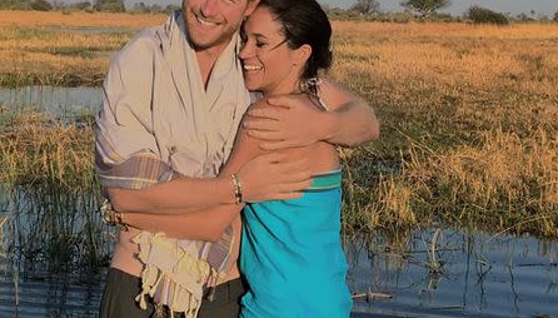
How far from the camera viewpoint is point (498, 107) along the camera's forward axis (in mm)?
16494

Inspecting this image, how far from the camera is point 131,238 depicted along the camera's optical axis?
9.14 ft

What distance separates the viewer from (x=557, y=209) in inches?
377

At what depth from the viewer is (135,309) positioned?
9.12 ft

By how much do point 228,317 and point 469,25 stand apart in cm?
4920

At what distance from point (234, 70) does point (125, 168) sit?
0.40 meters

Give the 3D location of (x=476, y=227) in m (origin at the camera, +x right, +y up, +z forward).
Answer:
(1.68, -0.58, 9.47)

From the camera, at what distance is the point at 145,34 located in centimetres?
279

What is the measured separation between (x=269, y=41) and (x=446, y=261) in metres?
5.97

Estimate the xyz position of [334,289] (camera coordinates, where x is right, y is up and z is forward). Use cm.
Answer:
(14, -33, 280)

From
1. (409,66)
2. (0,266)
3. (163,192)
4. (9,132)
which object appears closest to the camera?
(163,192)

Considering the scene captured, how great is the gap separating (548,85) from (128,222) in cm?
1823

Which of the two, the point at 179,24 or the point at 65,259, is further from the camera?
the point at 65,259

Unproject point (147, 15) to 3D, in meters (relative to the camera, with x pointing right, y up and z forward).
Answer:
(-8.00, 8.69, 66.87)

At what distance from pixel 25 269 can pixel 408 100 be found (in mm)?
10344

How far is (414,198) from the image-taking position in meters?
9.92

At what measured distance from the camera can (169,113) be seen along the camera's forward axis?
8.89 feet

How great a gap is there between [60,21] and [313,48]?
170ft

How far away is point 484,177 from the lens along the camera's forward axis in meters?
10.4

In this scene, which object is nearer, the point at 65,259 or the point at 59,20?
the point at 65,259

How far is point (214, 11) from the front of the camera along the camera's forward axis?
2.69m

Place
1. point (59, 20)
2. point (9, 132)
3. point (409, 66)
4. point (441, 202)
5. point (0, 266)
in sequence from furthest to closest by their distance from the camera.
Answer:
point (59, 20), point (409, 66), point (9, 132), point (441, 202), point (0, 266)
